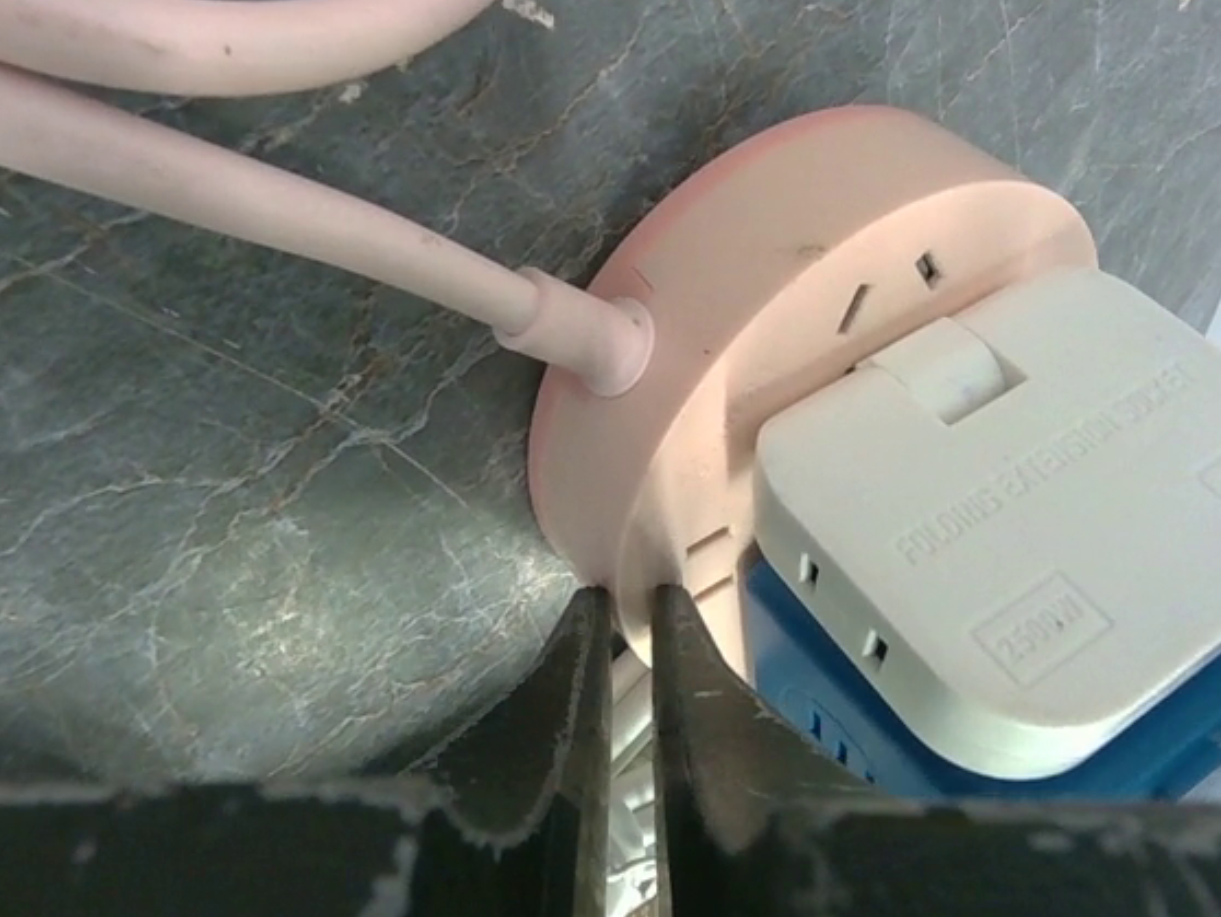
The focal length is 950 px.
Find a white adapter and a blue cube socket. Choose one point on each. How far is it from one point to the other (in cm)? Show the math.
White adapter: at (1053, 500), depth ~ 11.9 cm
Blue cube socket: at (1182, 753), depth ~ 12.1 cm
Gap in the image plane ~ 3.7 cm
Depth gap = 12.1 - 11.9 = 0.2 cm
Distance = sqrt(gap in the image plane**2 + depth gap**2) = sqrt(3.7**2 + 0.2**2) = 3.7 cm
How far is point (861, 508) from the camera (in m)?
0.12
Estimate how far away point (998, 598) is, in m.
0.11
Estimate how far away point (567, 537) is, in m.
0.14
